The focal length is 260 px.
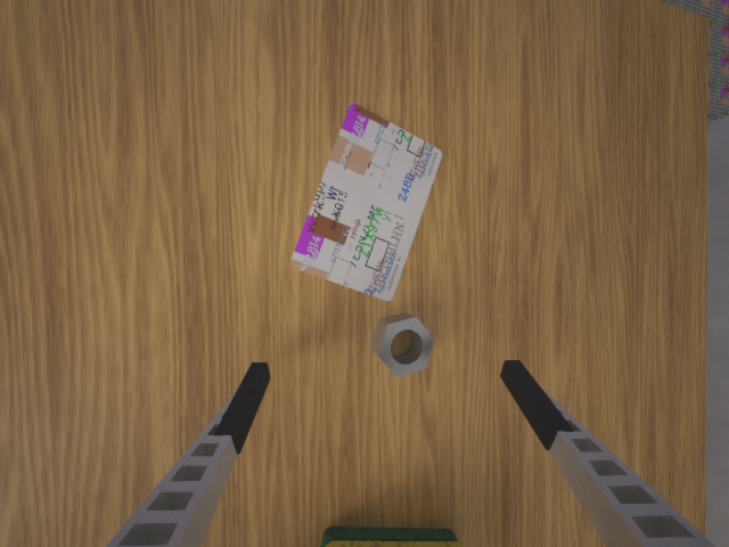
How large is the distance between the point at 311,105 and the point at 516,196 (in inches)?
4.86

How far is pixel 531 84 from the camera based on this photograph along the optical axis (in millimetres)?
156

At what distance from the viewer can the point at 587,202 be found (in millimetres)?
168

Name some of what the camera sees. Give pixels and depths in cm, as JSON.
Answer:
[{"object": "nut", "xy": [412, 352], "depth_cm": 13.1}, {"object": "card", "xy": [367, 205], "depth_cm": 13.0}]

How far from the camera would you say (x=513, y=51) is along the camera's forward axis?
0.499 ft

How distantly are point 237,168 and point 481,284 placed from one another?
0.138 metres

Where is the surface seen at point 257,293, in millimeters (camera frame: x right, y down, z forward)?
(-48, 9, 119)

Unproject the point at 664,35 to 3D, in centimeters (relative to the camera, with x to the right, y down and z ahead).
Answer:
(21.2, -16.7, 18.4)

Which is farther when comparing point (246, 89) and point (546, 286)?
point (546, 286)

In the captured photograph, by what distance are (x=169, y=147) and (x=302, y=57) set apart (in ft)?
0.239

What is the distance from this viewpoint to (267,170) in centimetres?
11.9

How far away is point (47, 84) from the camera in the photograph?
9.9cm

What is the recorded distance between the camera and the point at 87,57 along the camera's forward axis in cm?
10.2

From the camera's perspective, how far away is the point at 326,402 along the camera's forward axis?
0.127 metres

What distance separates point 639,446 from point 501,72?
26.5cm

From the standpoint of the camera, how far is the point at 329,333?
0.417 ft

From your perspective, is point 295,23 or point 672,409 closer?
point 295,23
